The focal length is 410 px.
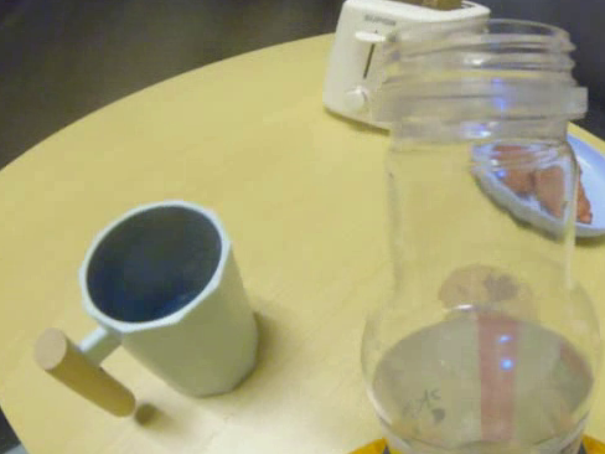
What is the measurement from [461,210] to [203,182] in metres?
0.39

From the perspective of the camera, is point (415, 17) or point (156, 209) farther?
point (415, 17)

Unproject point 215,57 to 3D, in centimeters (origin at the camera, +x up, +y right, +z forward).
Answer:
(41.5, -23.7, 81.3)

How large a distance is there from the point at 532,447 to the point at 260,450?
0.20 meters

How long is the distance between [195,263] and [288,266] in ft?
0.28

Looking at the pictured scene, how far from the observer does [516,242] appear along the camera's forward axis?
6.9 cm

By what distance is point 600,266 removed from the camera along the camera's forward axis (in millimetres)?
313

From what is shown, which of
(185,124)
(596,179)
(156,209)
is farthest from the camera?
(185,124)

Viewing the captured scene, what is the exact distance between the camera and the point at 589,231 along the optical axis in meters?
0.32

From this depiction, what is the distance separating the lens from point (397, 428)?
86 mm

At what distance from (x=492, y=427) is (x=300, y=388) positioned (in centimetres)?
20.3

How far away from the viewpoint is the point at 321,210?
0.39 meters

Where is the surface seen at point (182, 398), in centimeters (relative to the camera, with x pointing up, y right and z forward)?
(-12.5, -9.6, 25.6)

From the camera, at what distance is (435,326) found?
0.258 ft

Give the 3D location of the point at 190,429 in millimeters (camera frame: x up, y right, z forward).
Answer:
(-143, -92, 239)

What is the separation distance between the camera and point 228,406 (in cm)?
24.9

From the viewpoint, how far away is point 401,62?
7.5 centimetres

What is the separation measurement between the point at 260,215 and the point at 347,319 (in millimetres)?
149

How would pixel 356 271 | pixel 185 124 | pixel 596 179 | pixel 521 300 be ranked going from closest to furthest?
1. pixel 521 300
2. pixel 356 271
3. pixel 596 179
4. pixel 185 124

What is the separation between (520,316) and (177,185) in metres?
0.41

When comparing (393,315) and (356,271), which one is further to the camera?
(356,271)

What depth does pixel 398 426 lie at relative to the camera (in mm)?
85

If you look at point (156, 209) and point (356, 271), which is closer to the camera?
point (156, 209)
